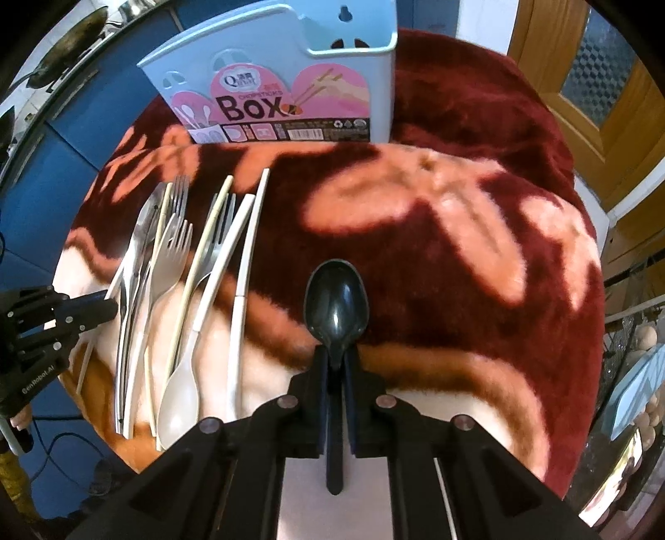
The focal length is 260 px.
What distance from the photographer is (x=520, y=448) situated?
9.1 centimetres

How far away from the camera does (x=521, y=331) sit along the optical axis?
0.361 ft

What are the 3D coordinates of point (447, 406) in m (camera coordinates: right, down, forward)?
(0.056, 0.058, 0.106)

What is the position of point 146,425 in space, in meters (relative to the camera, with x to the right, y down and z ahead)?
(-0.129, 0.095, 0.122)

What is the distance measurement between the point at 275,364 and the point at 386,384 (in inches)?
2.20

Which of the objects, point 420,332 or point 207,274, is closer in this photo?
point 420,332

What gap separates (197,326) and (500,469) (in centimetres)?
14.8

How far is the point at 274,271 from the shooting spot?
0.137m

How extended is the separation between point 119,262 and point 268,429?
202 mm

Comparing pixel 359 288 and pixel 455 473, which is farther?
pixel 359 288

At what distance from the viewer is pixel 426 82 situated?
6.81 inches

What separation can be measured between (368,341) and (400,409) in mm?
49

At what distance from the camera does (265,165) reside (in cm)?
16.1

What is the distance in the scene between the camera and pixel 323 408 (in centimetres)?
7.9

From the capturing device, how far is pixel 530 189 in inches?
5.01

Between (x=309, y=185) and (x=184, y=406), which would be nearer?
(x=184, y=406)

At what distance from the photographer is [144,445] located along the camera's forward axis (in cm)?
11.7

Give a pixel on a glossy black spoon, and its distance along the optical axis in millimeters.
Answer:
(336,303), 115 millimeters
